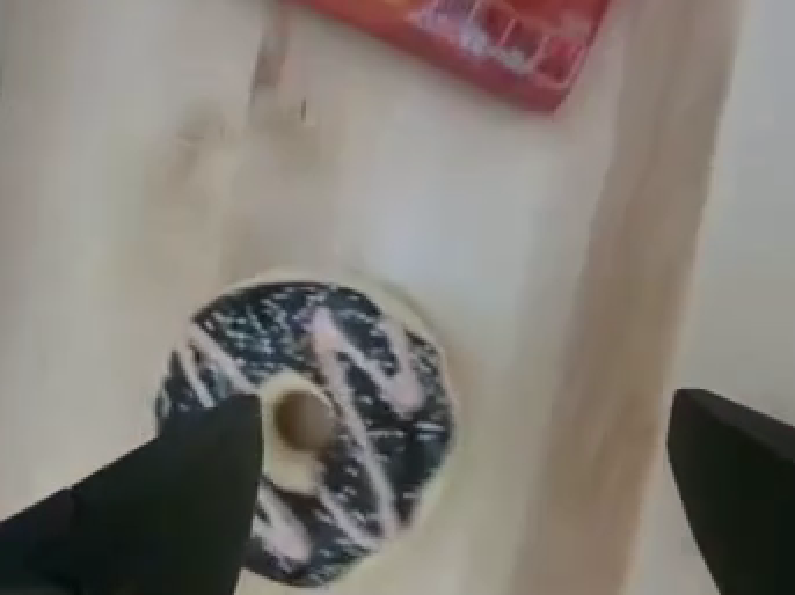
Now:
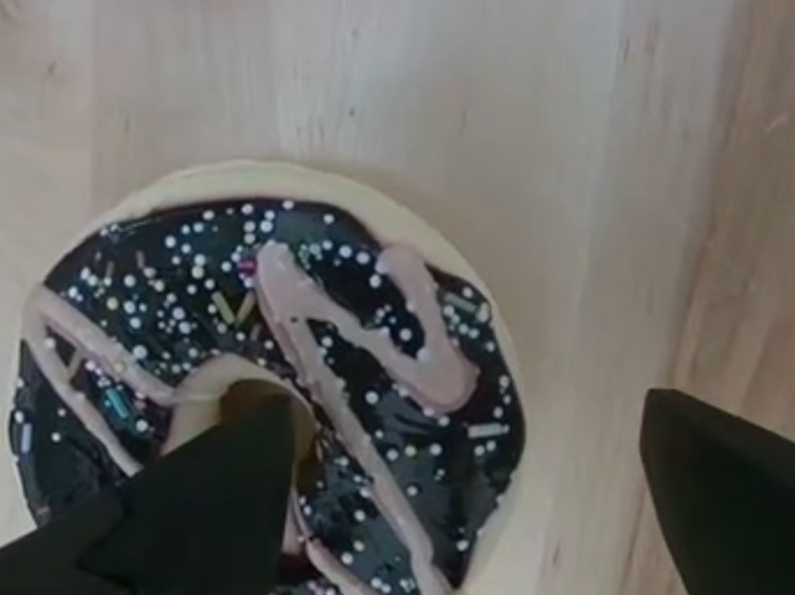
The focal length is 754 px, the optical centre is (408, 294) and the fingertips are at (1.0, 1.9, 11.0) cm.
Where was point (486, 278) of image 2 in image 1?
[441, 345]
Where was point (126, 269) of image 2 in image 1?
[240, 314]
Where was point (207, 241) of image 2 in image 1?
[286, 303]
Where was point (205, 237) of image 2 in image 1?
[285, 301]
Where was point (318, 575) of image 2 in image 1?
[322, 506]
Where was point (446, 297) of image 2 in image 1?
[414, 349]
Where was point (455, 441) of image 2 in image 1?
[412, 430]
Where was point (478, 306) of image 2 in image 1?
[431, 355]
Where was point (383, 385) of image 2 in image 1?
[373, 392]
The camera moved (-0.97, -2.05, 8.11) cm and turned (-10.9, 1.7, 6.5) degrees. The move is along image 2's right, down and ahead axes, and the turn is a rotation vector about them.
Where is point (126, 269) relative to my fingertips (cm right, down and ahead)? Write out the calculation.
In image 1: (240, 314)
Lens distortion: small
Without the rotation = (240, 314) rotated by (10.9, -1.7, -6.5) degrees = (210, 190)
Shift in x = 210 − 126 = 84 px
Pixels from centre = 210 − 408 = -198 px
Depth = (focal length × move right − pixels from centre × move ahead) / shift = (754 × (-0.97) − (-198) × 8.11) / 84 = (-731.38 − (-1605.78)) / 84 = 874.4 / 84 = 10.4 cm
Right of the camera = (x − centre x) × depth / focal length = (126 − 408) × 10.4 / 754 = -3.9 cm
Down from the camera = (y − centre y) × depth / focal length = (269 − 294) × 10.4 / 754 = -0.3 cm
From the fingertips = (right, down, depth) − fingertips = (-3.9, -0.3, 10.4) − (1.0, 1.9, 11.0) = (-4.9, -2.2, -0.6) cm
Is that point where the fingertips would close? no
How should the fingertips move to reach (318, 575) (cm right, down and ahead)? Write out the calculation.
In image 1: (322, 506)
Lens distortion: small
Without the rotation = (322, 506) rotated by (10.9, -1.7, -6.5) degrees = (319, 367)
Shift in y = 367 − 575 = -208 px
Pixels from centre = 367 − 294 = 73 px
Depth = (focal length × move down − pixels from centre × move ahead) / shift = (754 × (-2.05) − 73 × 8.11) / (-208) = (-1545.7 − 592.03) / (-208) = -2137.73 / (-208) = 10.3 cm
Right of the camera = (x − centre x) × depth / focal length = (318 − 408) × 10.3 / 754 = -1.2 cm
Down from the camera = (y − centre y) × depth / focal length = (575 − 294) × 10.3 / 754 = 3.8 cm
From the fingertips = (right, down, depth) − fingertips = (-1.2, 3.8, 10.3) − (1.0, 1.9, 11.0) = (-2.2, 1.9, -0.7) cm
Is that point where the fingertips would close? maybe
